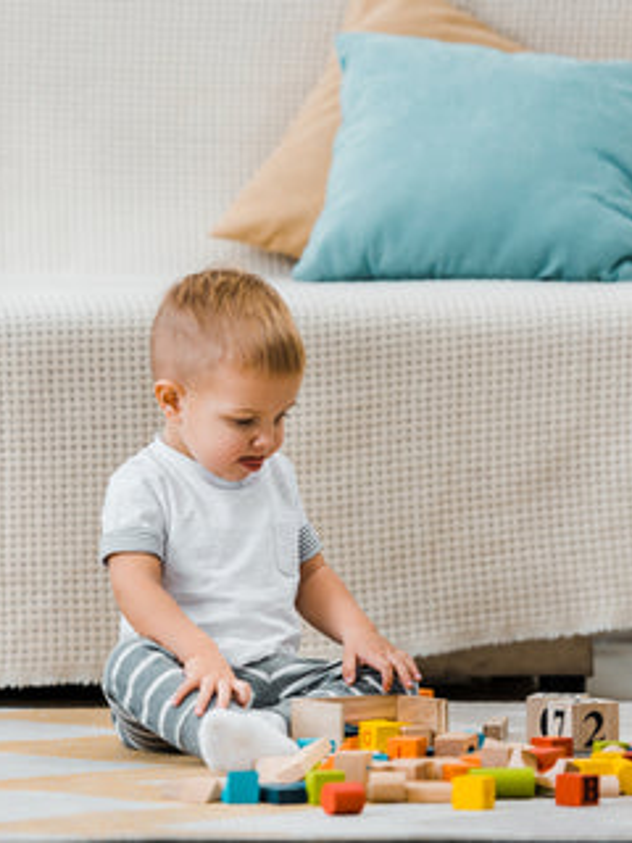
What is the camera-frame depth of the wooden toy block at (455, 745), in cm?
321.2
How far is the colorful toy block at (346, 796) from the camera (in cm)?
295.2
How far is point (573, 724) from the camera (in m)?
3.346
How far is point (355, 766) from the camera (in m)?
3.057
